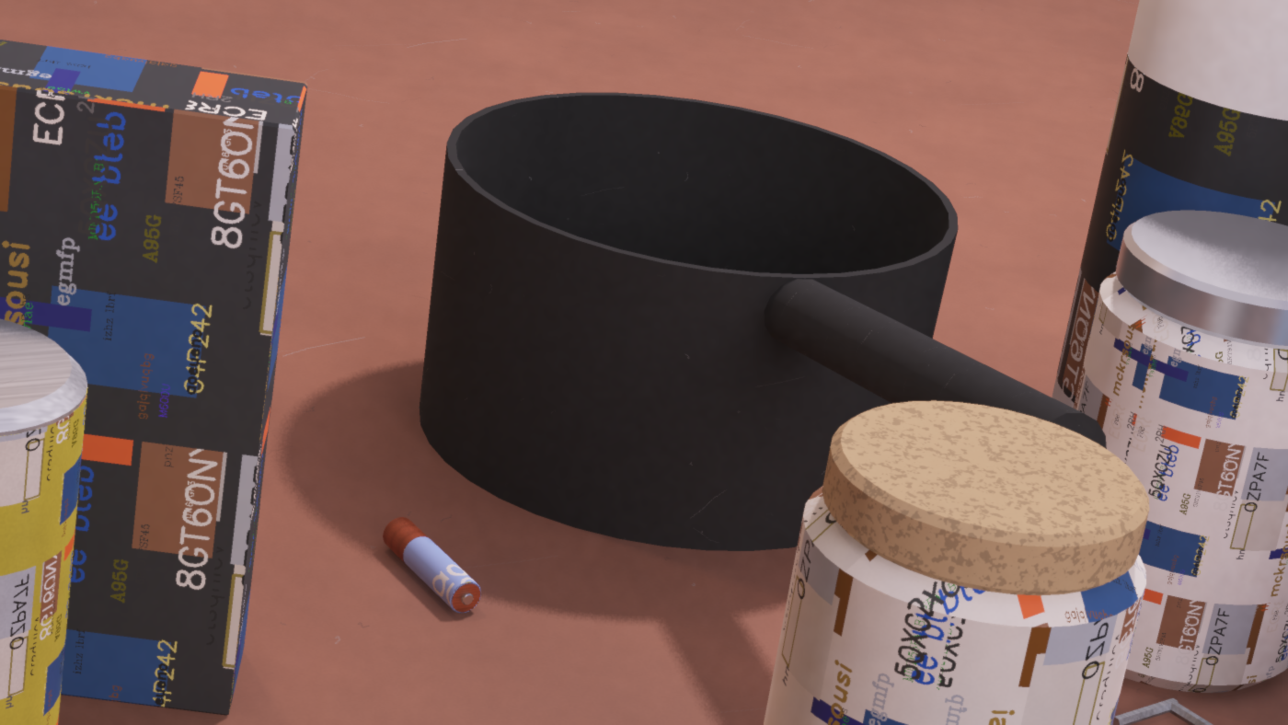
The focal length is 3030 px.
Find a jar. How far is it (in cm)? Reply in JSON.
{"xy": [961, 575], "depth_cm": 65.9}
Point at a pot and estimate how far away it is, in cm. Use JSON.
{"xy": [678, 350], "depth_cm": 93.0}
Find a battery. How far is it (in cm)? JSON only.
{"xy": [431, 565], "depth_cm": 90.1}
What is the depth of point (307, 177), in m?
1.220
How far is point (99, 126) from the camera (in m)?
0.754
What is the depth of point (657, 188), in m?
1.083
